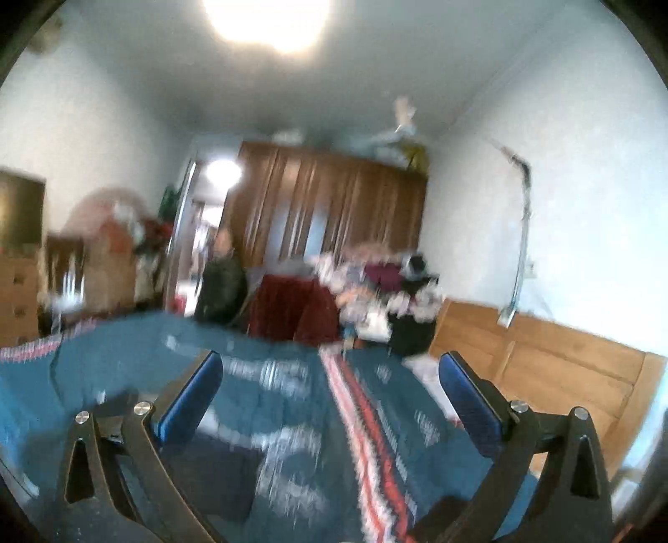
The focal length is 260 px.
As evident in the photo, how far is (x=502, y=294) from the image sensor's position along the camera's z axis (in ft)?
3.546

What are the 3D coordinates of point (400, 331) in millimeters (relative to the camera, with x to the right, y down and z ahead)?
(430, 338, 1630)

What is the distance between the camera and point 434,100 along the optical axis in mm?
1529

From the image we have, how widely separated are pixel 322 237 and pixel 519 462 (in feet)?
7.514

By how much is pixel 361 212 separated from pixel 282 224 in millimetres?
735

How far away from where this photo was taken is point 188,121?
2188 millimetres

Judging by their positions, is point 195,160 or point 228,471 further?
point 195,160

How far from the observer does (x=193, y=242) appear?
2.673 metres

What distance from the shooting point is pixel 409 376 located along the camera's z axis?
3.955ft

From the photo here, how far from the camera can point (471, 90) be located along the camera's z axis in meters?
1.279

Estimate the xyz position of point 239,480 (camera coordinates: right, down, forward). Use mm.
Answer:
(-236, 498, 466)

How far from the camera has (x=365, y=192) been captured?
232.5cm

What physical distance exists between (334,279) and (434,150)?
5.568 feet

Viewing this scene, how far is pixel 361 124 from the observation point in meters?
2.113

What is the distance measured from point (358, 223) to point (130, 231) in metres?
2.116

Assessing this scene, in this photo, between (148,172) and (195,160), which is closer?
(148,172)

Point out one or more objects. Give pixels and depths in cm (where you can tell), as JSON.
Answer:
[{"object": "dark jacket", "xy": [221, 288], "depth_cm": 169.7}, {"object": "dresser", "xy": [17, 293]}, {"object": "teal bedspread", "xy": [284, 401], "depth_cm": 93.9}, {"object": "brown wardrobe", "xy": [334, 209], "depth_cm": 230.3}, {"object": "wooden headboard", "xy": [543, 376], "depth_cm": 66.9}]

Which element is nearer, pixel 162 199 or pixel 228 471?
pixel 228 471
